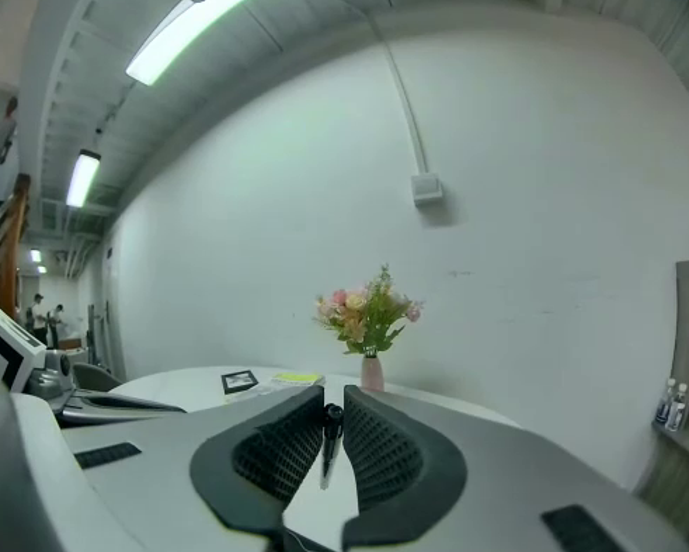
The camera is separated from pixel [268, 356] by 84.9 cm.
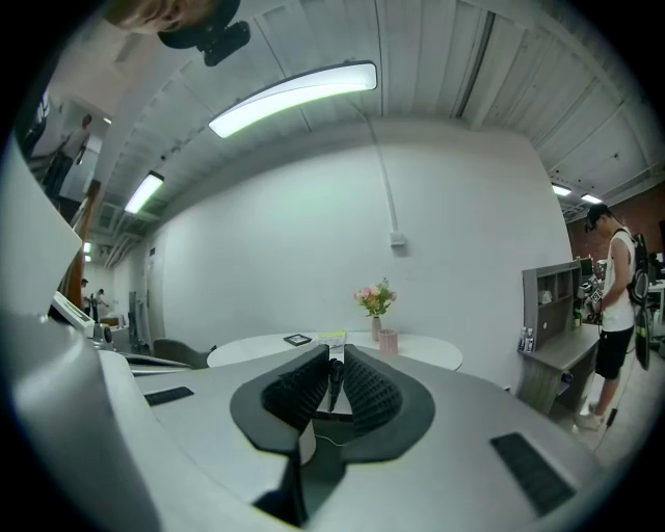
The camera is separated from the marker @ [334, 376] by 10.2 cm.
